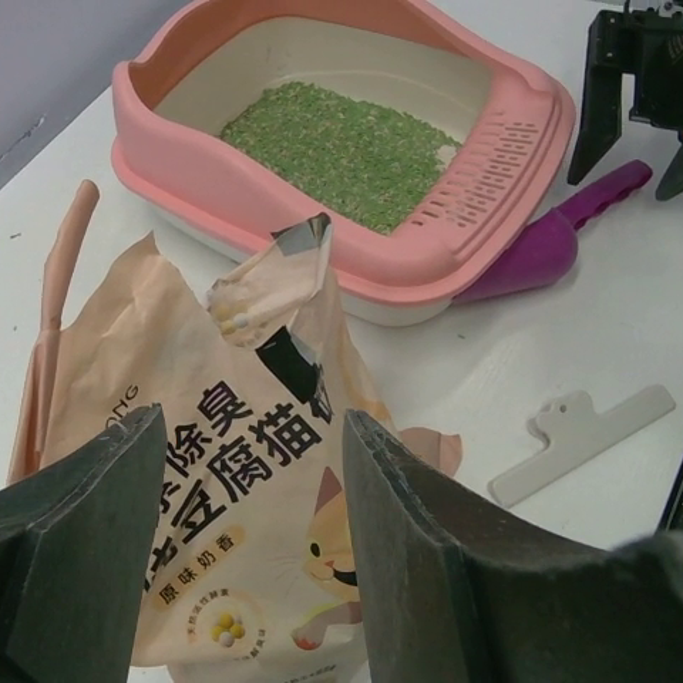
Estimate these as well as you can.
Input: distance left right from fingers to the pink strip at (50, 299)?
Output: Roughly 3.3in to the left for the pink strip at (50, 299).
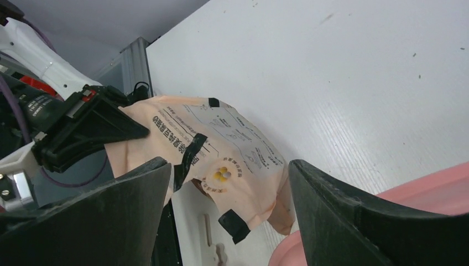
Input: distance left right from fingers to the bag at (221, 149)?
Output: Roughly 0.4in to the left for the bag at (221, 149).
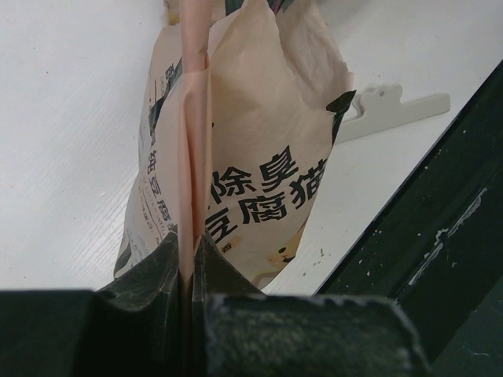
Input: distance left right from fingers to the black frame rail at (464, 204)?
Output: Roughly 11.0in to the right for the black frame rail at (464, 204).
